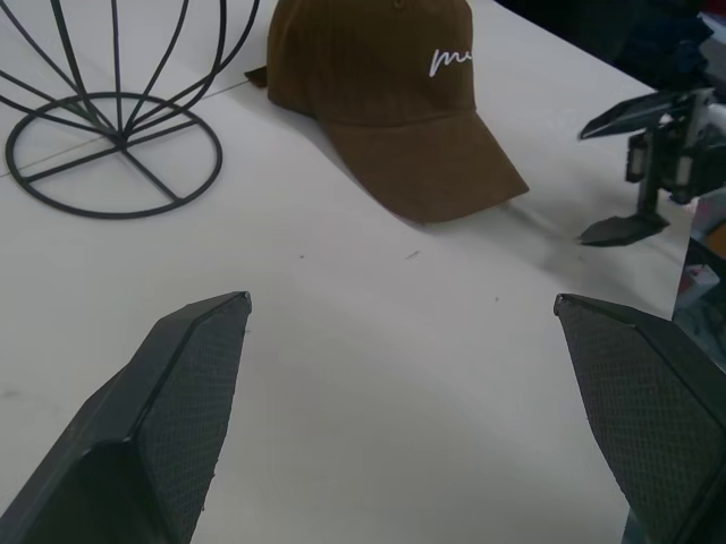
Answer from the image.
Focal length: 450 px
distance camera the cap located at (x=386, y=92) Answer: Roughly 34.2 centimeters.
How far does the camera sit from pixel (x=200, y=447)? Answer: It's roughly 7.3 centimeters from the lens.
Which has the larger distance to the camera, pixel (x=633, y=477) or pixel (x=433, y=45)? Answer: I'd go with pixel (x=433, y=45).
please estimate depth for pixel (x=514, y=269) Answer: It's roughly 31.4 centimeters from the lens.
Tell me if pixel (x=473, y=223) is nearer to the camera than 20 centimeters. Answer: no
